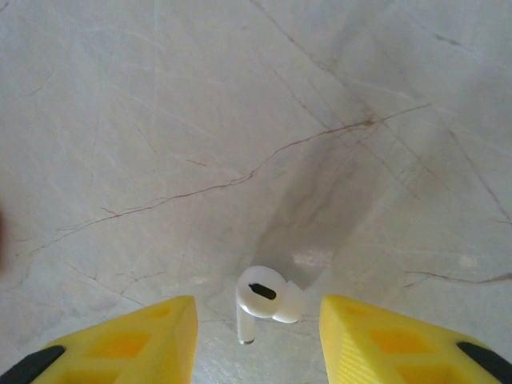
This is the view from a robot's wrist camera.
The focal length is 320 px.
Determine the left-right offset of the white earbud from the fingertips.
Answer:
That's 0.3 centimeters to the right.
Camera-to-white earbud range?
Answer:
The white earbud sits about 10.7 centimeters away.
